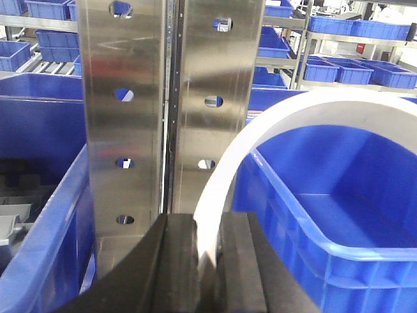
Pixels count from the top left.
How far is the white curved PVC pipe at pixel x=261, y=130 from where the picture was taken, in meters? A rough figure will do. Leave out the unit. 0.14
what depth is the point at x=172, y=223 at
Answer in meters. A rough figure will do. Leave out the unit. 0.11
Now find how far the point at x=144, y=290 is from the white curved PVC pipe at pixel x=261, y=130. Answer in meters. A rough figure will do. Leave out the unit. 0.09
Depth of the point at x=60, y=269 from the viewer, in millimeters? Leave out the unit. 258
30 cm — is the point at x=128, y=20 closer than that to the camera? Yep.
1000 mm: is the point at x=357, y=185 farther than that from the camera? Nope.
